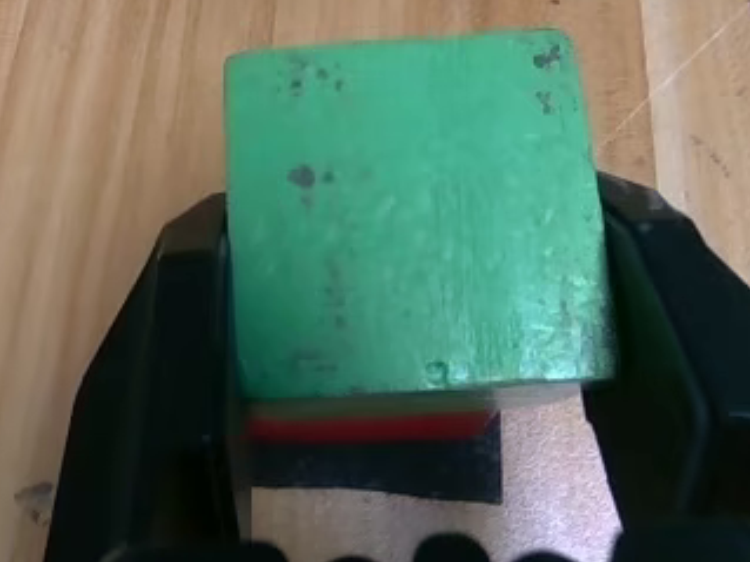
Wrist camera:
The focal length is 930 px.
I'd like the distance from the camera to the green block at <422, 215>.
The depth is 3.9in.

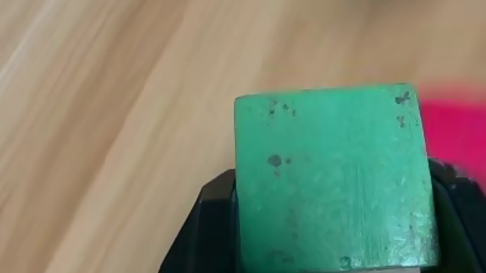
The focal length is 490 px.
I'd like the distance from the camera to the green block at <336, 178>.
The depth is 3.9in.

